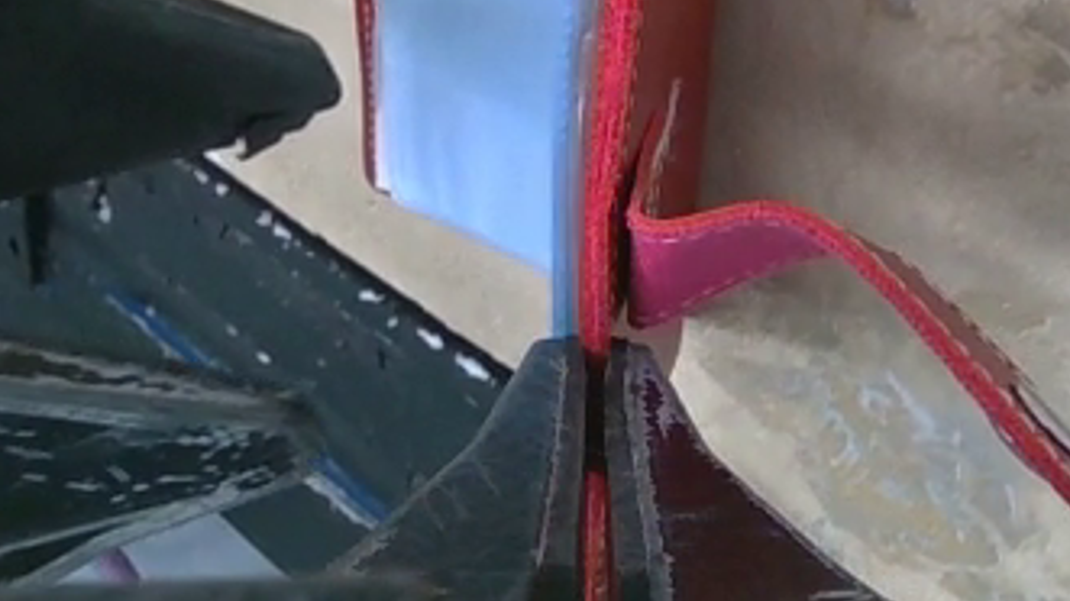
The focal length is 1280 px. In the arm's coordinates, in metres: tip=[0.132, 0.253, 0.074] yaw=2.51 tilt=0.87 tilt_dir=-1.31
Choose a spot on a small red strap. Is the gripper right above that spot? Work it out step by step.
Small red strap: at (696, 256)
Spot straight below the gripper: (886, 226)
Error right in the image ≈ 0.013 m, ignoring height (the point only appears left of the landing spot because of the viewpoint)
Error up in the image ≈ 0.018 m, ignoring height (the point only appears below the landing spot because of the viewpoint)
Image right, in the arm's axes = (cos(yaw), sin(yaw)) = (cos(2.51), sin(2.51)) = (-0.807, 0.590)
Image up, in the arm's axes = (-sin(yaw), cos(yaw)) = (-0.590, -0.807)
Move = error right * image right + error up * image up = 0.013 * (-0.807, 0.590) + 0.018 * (-0.590, -0.807) = (-0.021, -0.007) m
Goal = tip + move = (0.132, 0.253) + (-0.021, -0.007) = (0.111, 0.246) m
Distance to move = sqrt((-0.021)^2 + (-0.007)^2) = 0.022 m
Lined up (within 0.02 m)? 0.022 >= 0.02, so no
